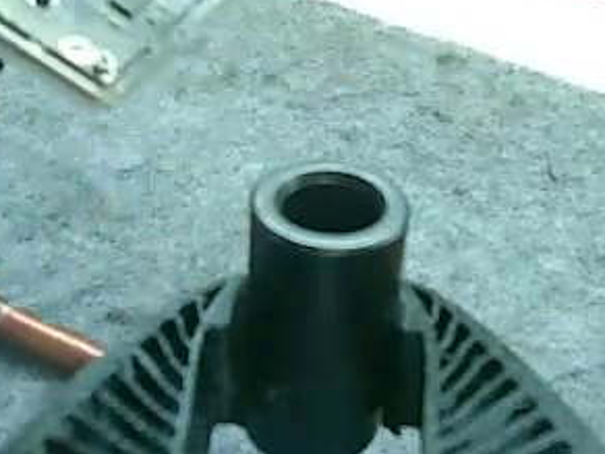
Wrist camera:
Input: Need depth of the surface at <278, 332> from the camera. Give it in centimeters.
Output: 11.7 cm
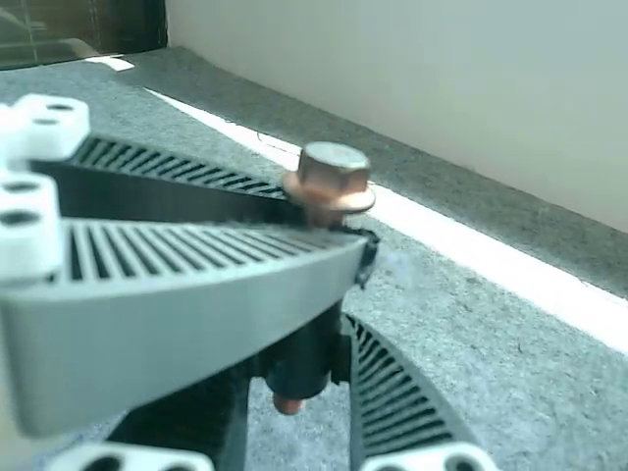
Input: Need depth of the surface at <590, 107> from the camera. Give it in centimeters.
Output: 40.2 cm
